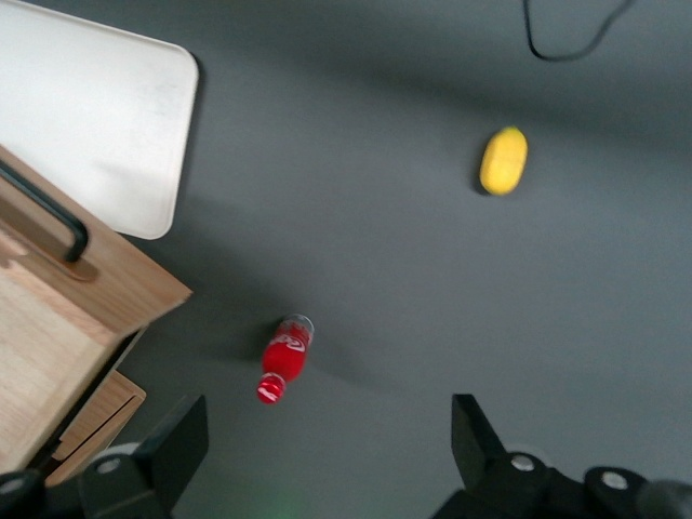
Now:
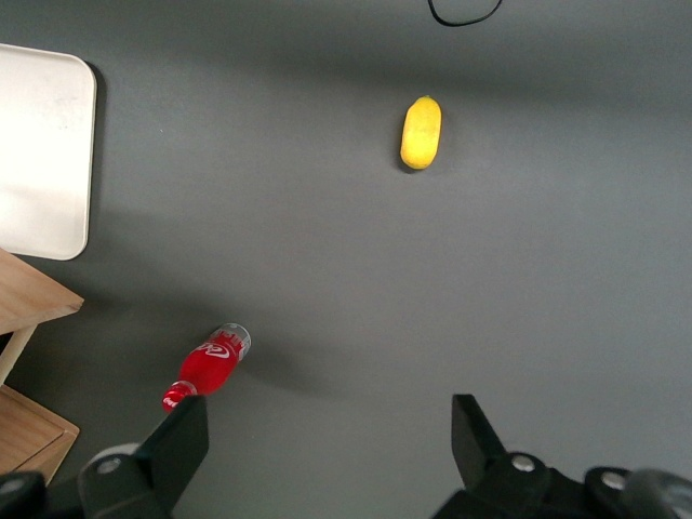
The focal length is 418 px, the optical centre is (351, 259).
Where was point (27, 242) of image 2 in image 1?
[115, 219]
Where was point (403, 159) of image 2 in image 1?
[482, 183]
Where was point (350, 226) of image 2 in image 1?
[421, 238]
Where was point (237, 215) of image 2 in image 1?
[316, 216]
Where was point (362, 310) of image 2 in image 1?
[420, 316]
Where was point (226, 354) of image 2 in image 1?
[302, 347]
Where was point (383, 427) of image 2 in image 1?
[423, 421]
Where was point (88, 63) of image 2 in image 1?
[192, 54]
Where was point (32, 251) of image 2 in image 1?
[120, 228]
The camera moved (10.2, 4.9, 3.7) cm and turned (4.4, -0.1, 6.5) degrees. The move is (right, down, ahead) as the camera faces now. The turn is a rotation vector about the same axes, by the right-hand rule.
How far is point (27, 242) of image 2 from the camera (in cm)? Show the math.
Same point in image 1: (115, 219)
Lens distortion: small
Corrected for the turn = (115, 219) rotated by (-4.4, 0.1, -6.5) degrees = (115, 278)
Shift in x = 115 − 27 = 88 px
Pixels from centre = 115 − 351 = -236 px
Depth = (focal length × move right − pixels from centre × move ahead) ÷ shift = (418 × 10.2 − (-236) × 3.7) ÷ 88 = (4263.6 − (-873.2)) ÷ 88 = 5136.8 ÷ 88 = 58.4 cm
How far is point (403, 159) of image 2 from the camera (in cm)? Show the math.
Same point in image 1: (482, 183)
Lens distortion: small
Corrected for the turn = (482, 183) rotated by (-4.4, 0.1, -6.5) degrees = (474, 202)
Shift in x = 474 − 403 = 71 px
Pixels from centre = 474 − 351 = 123 px
Depth = (focal length × move right − pixels from centre × move ahead) ÷ shift = (418 × 10.2 − 123 × 3.7) ÷ 71 = (4263.6 − 455.1) ÷ 71 = 3808.5 ÷ 71 = 53.6 cm
